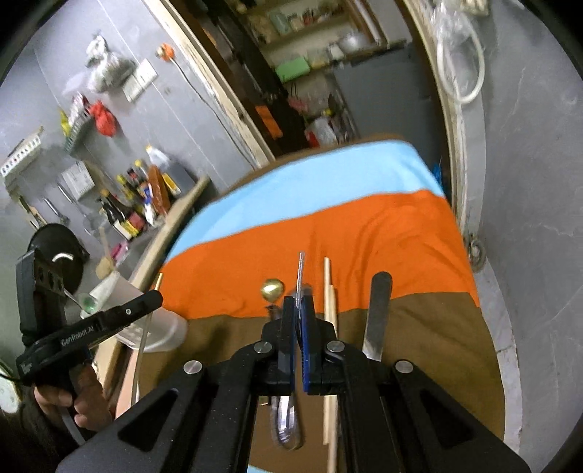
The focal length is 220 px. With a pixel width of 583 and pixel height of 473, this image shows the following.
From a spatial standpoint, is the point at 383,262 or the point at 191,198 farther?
the point at 191,198

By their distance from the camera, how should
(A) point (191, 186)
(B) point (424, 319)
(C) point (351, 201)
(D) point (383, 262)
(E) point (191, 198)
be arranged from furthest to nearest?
(A) point (191, 186)
(E) point (191, 198)
(C) point (351, 201)
(D) point (383, 262)
(B) point (424, 319)

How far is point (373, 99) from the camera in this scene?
820mm

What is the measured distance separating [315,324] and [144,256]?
0.69m

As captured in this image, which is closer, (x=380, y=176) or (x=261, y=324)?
(x=261, y=324)

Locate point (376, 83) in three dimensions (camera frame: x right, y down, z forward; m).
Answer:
(0.370, -0.723, 0.760)

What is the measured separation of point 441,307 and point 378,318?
6.0cm

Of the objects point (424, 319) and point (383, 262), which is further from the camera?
point (383, 262)

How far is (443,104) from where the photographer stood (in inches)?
20.64

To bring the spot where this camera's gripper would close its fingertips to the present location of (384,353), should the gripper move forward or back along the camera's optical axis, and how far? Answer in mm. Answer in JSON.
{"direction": "forward", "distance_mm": 26}

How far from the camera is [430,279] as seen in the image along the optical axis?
7.21 inches

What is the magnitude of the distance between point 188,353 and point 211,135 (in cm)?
70.7

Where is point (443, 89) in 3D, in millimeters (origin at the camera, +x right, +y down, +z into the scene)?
(491, -509, 472)

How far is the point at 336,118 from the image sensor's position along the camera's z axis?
148.8 centimetres

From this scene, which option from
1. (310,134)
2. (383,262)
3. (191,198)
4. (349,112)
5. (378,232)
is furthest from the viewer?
(310,134)

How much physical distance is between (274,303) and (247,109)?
2.351ft

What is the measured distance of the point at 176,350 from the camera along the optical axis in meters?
0.27

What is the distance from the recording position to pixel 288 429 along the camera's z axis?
0.14 m

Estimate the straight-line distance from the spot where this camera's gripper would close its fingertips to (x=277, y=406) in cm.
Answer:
10.6

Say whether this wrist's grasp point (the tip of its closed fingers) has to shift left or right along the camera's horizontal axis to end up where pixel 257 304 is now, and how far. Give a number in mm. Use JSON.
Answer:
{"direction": "left", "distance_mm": 44}

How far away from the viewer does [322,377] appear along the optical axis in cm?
6.9

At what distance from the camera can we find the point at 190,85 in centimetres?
54.6

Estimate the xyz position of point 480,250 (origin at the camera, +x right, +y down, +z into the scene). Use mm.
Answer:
(871, 26, 776)

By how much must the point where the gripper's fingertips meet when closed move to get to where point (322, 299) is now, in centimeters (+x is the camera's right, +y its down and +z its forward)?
(2.8, 1.8, 9.0)

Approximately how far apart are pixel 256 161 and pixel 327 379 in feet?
2.60

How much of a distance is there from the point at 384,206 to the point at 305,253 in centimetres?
11.7

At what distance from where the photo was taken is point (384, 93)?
78.7cm
